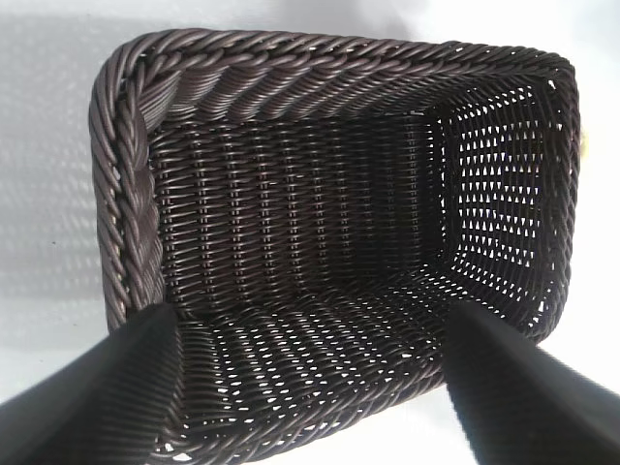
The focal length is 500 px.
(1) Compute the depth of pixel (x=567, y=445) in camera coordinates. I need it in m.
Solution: ~0.074 meters
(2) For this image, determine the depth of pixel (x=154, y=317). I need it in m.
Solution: ~0.107 meters
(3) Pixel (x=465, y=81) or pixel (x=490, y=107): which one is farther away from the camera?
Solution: pixel (x=490, y=107)
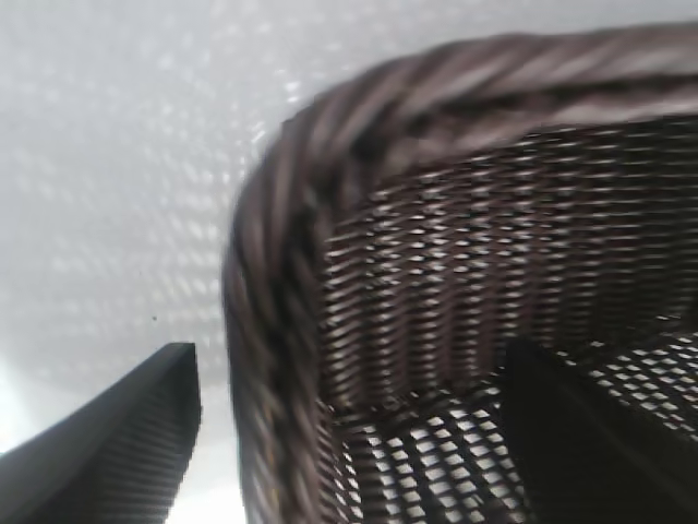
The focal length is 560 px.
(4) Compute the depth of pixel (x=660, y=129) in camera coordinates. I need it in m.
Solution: ~0.221 meters
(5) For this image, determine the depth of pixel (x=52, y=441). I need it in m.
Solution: ~0.079 meters
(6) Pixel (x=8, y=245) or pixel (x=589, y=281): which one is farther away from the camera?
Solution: pixel (x=589, y=281)
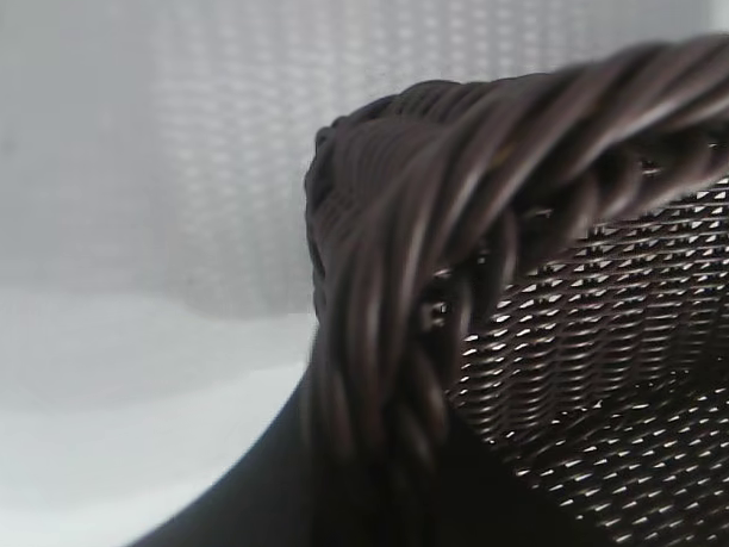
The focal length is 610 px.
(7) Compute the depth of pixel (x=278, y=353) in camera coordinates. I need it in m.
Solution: ~0.255 meters
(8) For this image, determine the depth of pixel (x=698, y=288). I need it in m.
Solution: ~0.215 meters
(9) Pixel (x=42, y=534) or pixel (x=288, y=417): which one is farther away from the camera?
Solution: pixel (x=42, y=534)
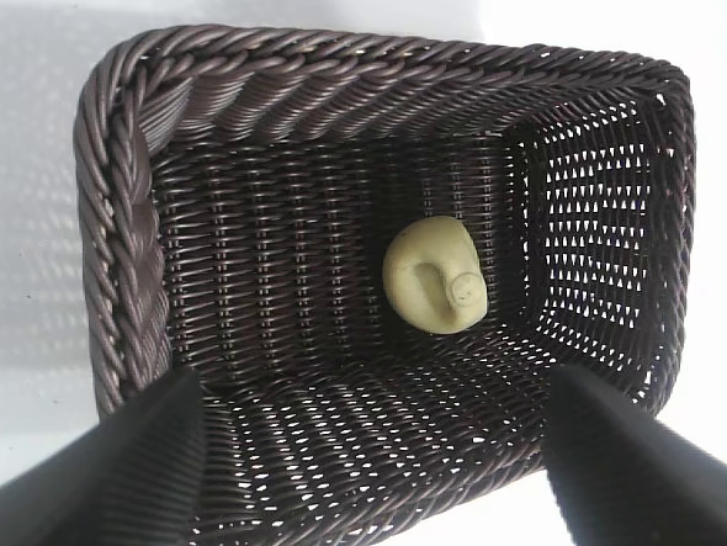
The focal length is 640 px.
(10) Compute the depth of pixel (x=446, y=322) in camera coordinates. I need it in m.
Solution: ~0.320 meters
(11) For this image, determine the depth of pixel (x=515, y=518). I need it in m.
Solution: ~0.454 meters
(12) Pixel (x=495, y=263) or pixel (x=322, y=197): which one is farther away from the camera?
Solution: pixel (x=495, y=263)
